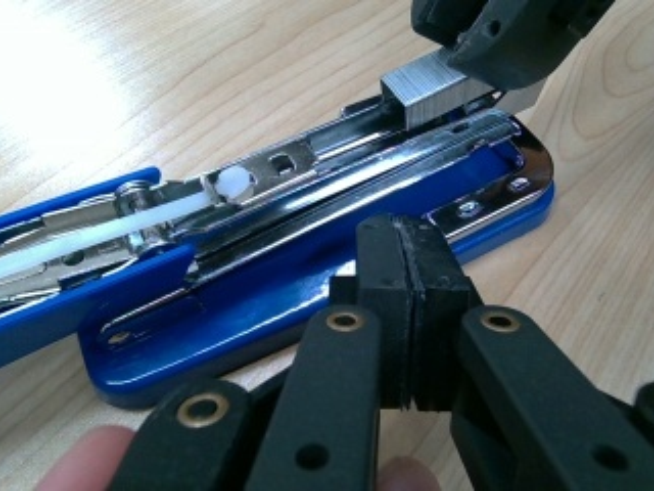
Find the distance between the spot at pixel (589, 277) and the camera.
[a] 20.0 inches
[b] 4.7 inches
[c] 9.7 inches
b
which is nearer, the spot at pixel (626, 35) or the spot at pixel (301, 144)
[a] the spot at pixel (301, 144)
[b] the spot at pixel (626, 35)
a
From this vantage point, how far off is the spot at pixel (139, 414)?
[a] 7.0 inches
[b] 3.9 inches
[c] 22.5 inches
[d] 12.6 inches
b
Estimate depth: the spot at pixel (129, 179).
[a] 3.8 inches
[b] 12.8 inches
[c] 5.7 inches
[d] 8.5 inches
a
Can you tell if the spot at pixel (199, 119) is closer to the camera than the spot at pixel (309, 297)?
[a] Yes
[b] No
b
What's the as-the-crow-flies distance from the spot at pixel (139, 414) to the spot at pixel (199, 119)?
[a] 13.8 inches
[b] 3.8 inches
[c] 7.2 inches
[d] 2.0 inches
b
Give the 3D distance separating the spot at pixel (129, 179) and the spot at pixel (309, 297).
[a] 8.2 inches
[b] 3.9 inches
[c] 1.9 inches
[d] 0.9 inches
c
